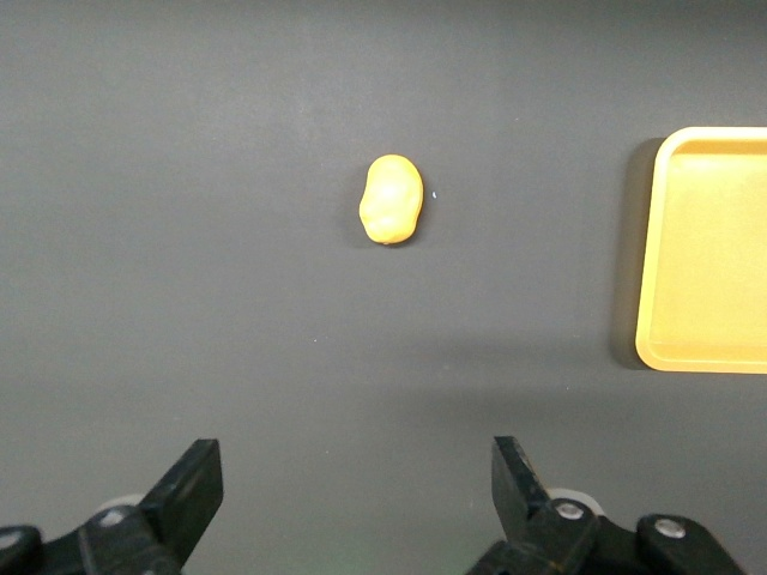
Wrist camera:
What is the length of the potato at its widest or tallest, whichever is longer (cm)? 9.4 cm
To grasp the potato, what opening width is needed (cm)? 6.5 cm
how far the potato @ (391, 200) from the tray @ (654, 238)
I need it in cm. 28.7 cm
